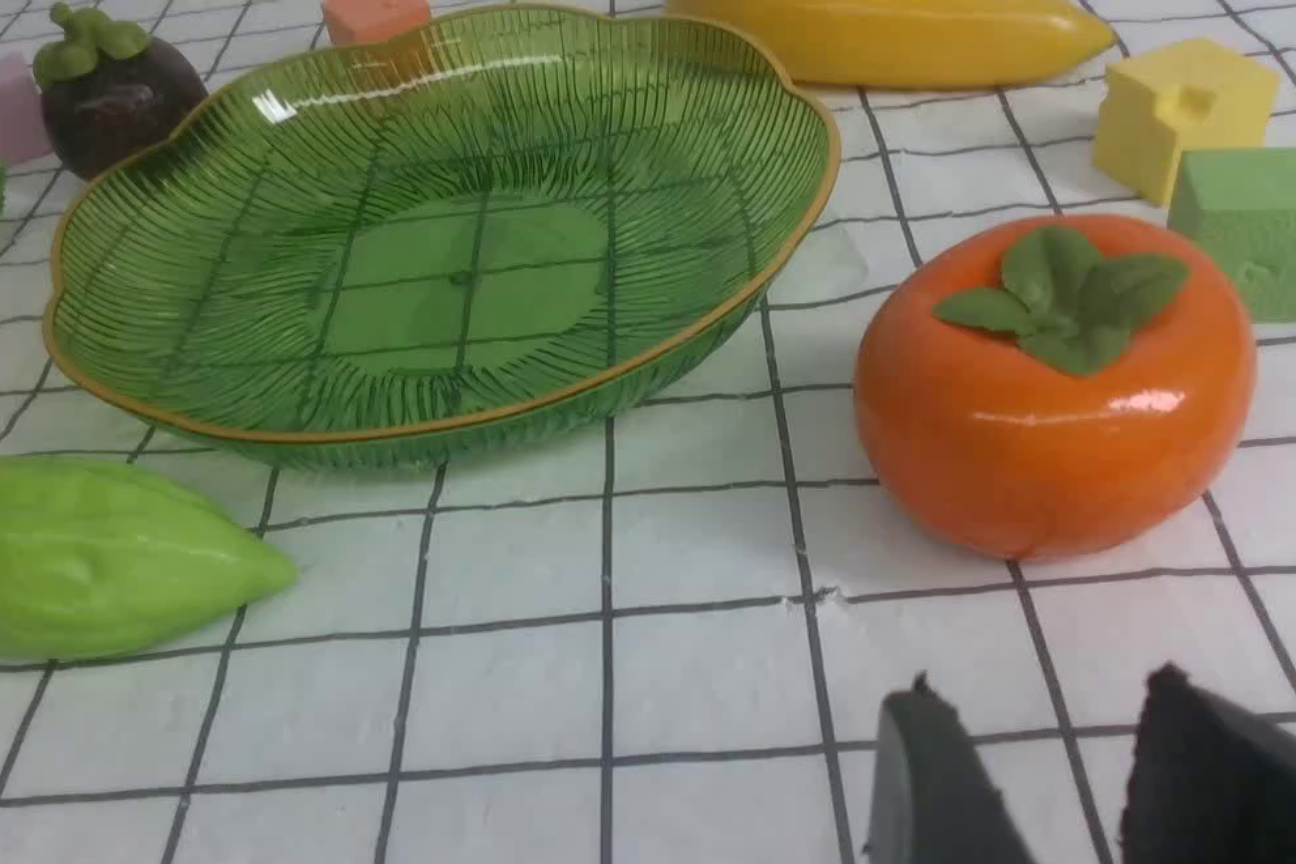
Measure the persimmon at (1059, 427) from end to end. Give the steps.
Real span: about 7.4 cm
Endpoints: (1040, 217), (1071, 556)
Apparent span = sqrt((1071 - 1040)^2 + (556 - 217)^2) = 340 px
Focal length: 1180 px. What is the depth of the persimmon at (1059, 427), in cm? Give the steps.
Depth = focal length * real span / apparent span = 1180 * 7.4 / 340 = 25.7 cm
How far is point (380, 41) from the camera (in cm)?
45.2
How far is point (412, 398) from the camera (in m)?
0.355
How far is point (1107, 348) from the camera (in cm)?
23.7
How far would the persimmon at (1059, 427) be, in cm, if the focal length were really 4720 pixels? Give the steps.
Depth = focal length * real span / apparent span = 4720 * 7.4 / 340 = 102.7 cm
